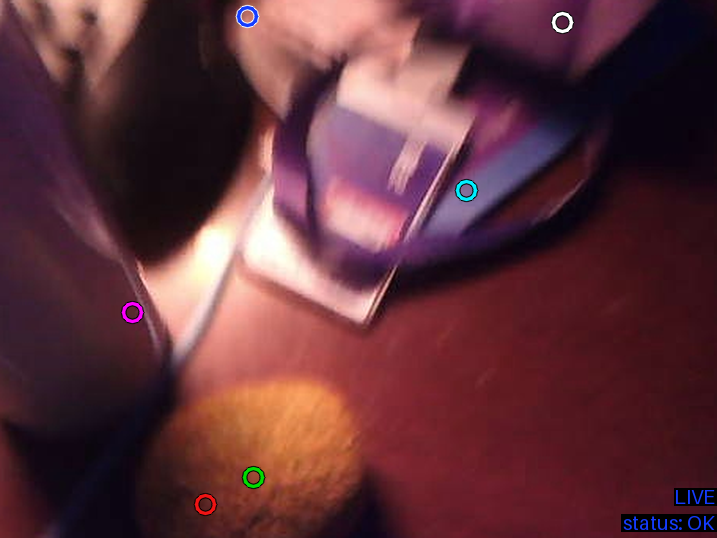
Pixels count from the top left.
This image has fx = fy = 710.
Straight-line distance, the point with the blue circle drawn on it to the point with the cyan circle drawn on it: 12.9 cm.
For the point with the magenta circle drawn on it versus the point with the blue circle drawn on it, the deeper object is the point with the blue circle drawn on it.
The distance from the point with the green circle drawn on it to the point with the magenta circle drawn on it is 6.6 cm.
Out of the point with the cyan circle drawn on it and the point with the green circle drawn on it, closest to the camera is the point with the green circle drawn on it.
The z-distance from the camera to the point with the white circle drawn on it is 28.9 cm.
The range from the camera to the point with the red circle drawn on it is 20.2 cm.
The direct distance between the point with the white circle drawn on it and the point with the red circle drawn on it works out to 22.5 cm.
